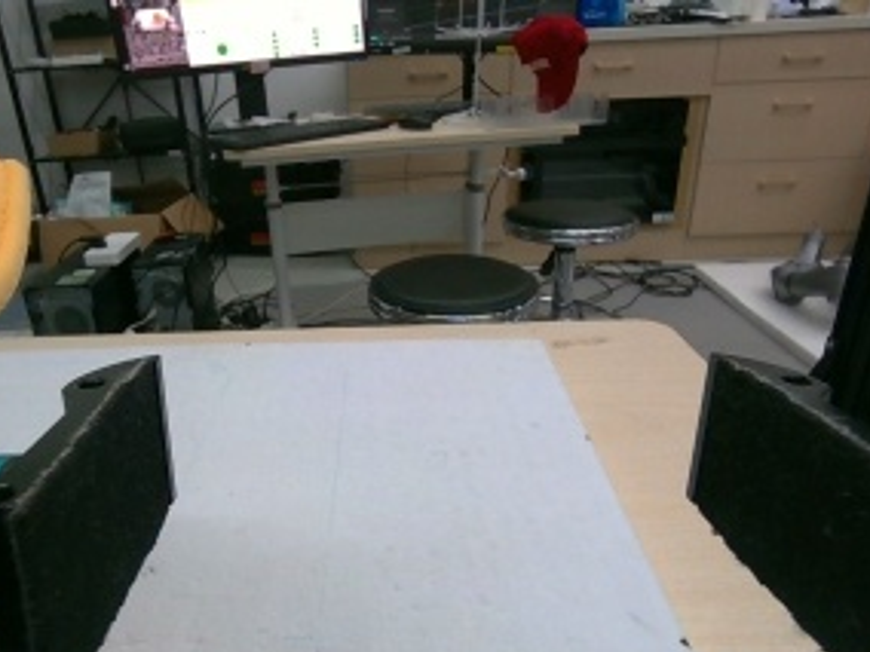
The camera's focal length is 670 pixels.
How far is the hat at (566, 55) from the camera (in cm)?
140.2
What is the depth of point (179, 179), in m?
3.054
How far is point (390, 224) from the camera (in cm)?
198.2
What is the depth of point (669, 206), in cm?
263.0
